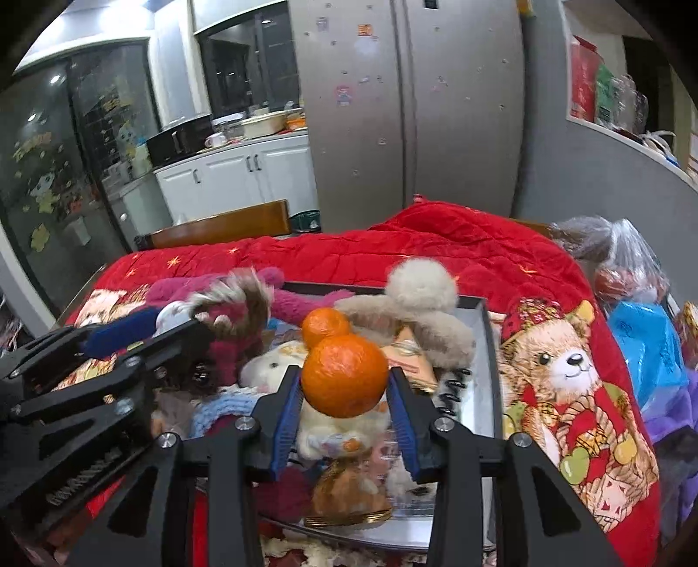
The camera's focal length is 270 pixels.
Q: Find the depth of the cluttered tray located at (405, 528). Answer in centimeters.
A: 12.6 cm
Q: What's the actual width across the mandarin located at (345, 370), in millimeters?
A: 35 mm
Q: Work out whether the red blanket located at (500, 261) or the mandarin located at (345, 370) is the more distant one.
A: the red blanket
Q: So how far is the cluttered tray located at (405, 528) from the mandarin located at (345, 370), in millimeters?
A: 132 mm
